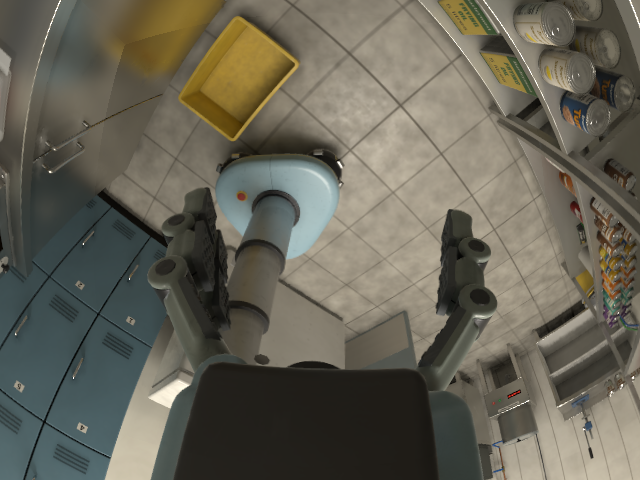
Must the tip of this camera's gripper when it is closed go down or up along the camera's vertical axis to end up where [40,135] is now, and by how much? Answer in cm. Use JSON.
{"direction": "up", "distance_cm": 22.0}

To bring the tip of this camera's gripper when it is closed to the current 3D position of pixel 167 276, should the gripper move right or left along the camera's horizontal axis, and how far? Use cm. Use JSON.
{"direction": "left", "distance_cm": 5.5}

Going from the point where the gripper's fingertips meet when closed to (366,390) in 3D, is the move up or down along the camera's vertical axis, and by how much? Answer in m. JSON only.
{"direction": "down", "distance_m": 0.028}

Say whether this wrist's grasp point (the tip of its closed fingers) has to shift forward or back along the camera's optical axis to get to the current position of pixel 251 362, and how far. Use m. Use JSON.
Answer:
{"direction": "forward", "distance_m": 0.452}

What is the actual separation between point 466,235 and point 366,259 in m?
1.511

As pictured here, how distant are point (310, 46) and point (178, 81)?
0.598 metres

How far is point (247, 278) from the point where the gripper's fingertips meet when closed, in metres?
0.640

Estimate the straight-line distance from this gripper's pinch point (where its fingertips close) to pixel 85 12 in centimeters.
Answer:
58.9

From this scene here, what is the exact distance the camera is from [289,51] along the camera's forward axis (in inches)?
38.35

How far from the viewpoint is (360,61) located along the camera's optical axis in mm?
988

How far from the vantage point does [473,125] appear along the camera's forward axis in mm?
1103

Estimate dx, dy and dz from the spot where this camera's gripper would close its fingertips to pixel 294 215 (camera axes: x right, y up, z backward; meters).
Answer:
(-0.104, 0.086, -0.962)

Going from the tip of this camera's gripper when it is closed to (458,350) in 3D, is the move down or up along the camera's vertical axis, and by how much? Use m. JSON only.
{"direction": "down", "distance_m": 0.043}

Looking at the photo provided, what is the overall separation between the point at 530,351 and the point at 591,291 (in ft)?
4.108

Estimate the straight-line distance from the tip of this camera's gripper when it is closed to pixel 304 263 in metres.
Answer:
1.517

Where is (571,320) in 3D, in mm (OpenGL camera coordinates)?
(2159, -691, -1746)

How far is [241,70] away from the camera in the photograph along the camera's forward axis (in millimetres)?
1020

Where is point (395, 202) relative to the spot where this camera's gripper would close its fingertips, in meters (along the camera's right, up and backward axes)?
(0.366, 0.175, -1.233)

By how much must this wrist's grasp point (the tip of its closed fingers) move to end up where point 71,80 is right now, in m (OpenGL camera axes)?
(-0.529, 0.327, -0.234)

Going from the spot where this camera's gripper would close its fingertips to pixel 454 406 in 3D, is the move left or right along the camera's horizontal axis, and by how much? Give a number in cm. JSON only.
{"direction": "right", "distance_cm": 2.2}
